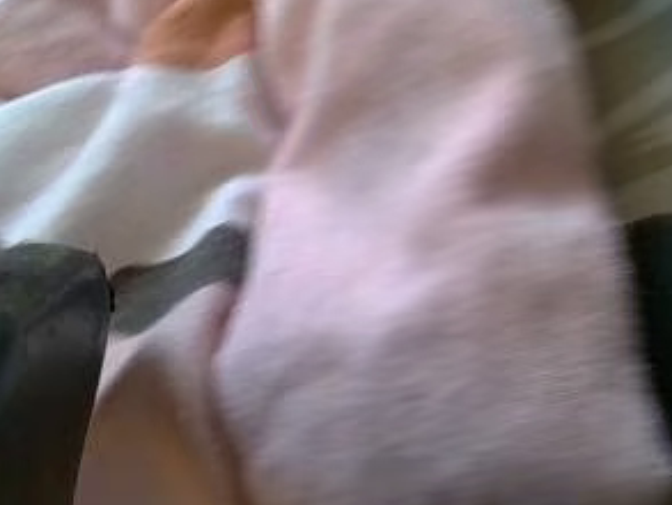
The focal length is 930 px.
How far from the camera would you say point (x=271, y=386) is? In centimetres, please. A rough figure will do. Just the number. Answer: 9
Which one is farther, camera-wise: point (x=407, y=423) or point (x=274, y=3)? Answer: point (x=274, y=3)
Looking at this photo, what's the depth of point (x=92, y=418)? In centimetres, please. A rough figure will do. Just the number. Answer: 10
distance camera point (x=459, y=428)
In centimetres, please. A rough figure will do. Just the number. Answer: 8
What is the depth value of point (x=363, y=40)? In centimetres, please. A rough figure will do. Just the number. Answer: 10
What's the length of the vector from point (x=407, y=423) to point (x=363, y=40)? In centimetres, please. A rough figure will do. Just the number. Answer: 4
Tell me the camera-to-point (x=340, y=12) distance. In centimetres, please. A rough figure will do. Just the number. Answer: 10
